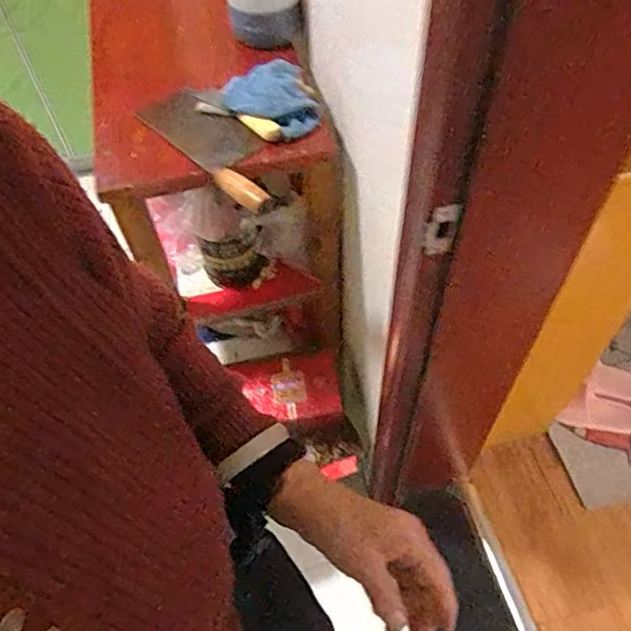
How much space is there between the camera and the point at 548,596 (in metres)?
1.277

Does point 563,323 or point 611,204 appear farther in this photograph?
point 563,323

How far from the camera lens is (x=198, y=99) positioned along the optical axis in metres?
0.878

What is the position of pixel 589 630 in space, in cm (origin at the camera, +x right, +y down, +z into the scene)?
(58.9, 67.8, 123.6)

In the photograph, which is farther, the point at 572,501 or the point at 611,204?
the point at 572,501

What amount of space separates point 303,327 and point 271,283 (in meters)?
0.179

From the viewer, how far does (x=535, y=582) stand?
4.248 feet

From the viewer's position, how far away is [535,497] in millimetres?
1398

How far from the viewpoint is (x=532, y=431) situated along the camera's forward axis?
1.471 m

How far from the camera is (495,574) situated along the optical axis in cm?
131.3

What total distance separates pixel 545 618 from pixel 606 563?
194 mm

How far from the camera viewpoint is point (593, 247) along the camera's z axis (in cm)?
116.9

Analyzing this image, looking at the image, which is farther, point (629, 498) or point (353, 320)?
point (629, 498)

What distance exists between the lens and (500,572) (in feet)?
4.311

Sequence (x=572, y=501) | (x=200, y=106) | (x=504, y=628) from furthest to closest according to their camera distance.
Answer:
1. (x=572, y=501)
2. (x=504, y=628)
3. (x=200, y=106)

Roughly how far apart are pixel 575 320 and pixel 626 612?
64.4cm

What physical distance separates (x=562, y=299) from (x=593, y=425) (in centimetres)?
42.5

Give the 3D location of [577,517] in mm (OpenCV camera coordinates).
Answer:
(624, 481, 1368)

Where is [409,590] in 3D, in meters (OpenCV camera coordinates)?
(0.077, 0.225, 0.469)

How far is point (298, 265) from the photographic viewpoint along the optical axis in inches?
43.55

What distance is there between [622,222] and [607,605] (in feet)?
2.739

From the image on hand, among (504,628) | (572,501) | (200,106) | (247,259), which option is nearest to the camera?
(200,106)

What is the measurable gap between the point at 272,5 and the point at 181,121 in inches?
10.50
